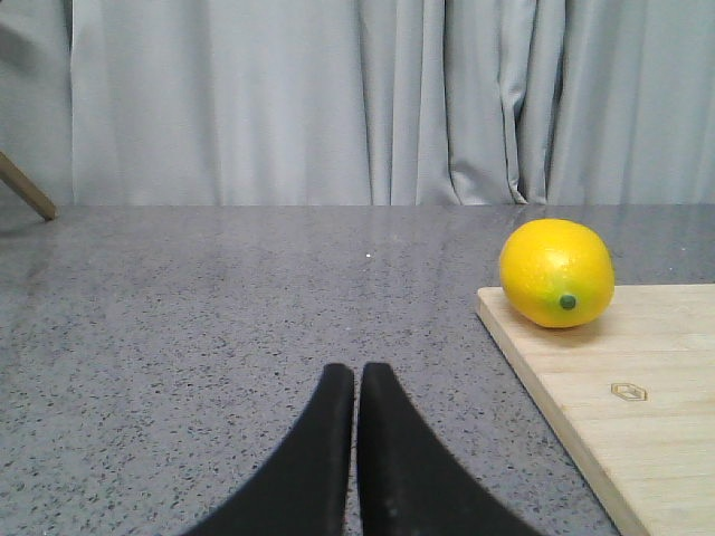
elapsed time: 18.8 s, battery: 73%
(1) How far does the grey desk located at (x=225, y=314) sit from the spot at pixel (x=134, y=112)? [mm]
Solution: 381 mm.
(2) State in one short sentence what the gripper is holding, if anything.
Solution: The gripper isn't holding anything.
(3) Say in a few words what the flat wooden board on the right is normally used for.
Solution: Chopping or cutting food
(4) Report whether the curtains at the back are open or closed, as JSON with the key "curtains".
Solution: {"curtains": "closed"}
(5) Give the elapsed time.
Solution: 18.8 s
